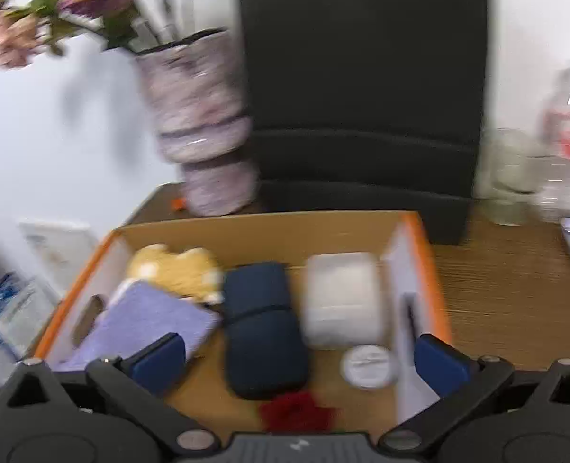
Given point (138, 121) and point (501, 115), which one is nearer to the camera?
point (501, 115)

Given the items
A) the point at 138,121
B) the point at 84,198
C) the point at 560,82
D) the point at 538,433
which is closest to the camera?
the point at 538,433

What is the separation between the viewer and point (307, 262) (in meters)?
0.365

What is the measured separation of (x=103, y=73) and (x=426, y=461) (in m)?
0.663

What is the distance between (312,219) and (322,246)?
0.033 m

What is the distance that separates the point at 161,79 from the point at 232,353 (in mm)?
296

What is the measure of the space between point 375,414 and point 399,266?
13.9 centimetres

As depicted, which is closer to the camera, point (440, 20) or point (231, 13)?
point (440, 20)

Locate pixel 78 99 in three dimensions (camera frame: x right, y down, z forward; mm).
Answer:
(-402, -261, 565)

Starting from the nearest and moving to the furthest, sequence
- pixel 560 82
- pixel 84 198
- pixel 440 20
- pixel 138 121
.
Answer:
pixel 440 20
pixel 560 82
pixel 138 121
pixel 84 198

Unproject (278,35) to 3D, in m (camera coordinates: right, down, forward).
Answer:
(-0.008, -0.194, 0.310)

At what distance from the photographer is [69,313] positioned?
0.934ft

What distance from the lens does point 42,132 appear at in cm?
65.0

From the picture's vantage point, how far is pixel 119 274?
0.366m

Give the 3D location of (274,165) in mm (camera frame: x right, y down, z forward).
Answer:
(-13, -76, 401)

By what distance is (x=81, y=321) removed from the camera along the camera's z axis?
0.298m

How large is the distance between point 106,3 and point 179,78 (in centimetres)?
12.6

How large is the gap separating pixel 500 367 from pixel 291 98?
0.327 meters

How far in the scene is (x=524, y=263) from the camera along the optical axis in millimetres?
336

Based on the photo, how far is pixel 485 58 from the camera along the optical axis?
0.243 meters

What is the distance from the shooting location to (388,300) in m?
0.324

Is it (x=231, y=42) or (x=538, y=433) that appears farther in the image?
(x=231, y=42)

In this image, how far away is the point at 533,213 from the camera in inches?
15.67
